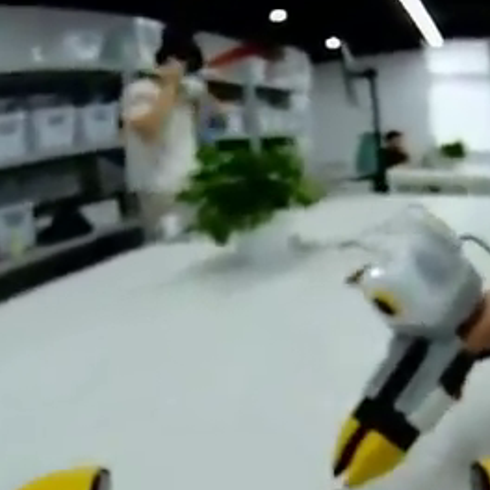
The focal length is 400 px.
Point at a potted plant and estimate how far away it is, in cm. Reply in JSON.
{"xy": [240, 192], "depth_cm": 86.2}
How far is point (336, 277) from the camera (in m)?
0.813
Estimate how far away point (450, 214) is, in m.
1.361
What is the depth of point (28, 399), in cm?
45.9
